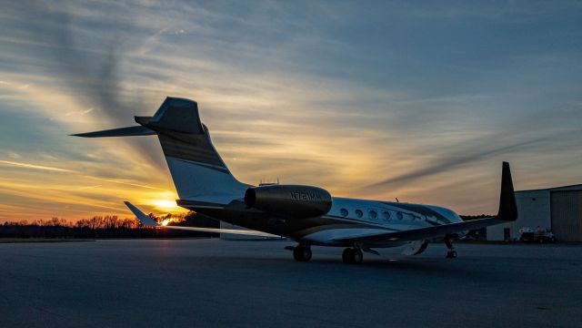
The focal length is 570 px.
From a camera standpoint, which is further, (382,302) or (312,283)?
(312,283)

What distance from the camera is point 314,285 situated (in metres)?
12.8

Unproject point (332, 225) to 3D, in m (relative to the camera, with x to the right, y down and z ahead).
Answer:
(1.57, 2.32, 21.66)

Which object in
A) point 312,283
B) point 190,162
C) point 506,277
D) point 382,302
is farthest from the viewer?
point 190,162

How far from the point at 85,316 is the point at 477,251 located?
101ft

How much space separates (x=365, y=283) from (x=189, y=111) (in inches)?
332

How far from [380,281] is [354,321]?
6408 mm

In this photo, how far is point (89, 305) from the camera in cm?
908

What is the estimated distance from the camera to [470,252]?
111 feet

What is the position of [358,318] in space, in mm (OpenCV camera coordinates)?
(972, 2211, 8211)

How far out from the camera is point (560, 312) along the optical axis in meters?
9.12

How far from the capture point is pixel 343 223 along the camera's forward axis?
72.0 feet

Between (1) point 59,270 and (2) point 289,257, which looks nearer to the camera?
(1) point 59,270

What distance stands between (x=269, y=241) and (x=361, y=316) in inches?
2165

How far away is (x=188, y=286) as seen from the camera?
12.0 metres

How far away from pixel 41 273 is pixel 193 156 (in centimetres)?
621

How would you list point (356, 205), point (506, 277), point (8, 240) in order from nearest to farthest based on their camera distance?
point (506, 277)
point (356, 205)
point (8, 240)

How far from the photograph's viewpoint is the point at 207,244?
47.1 meters

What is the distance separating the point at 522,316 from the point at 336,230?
1316cm

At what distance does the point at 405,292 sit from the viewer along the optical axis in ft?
38.4

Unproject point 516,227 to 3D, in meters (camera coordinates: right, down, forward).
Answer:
(25.56, 7.15, 64.75)

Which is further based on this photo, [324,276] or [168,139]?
[168,139]

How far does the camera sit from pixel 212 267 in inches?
701
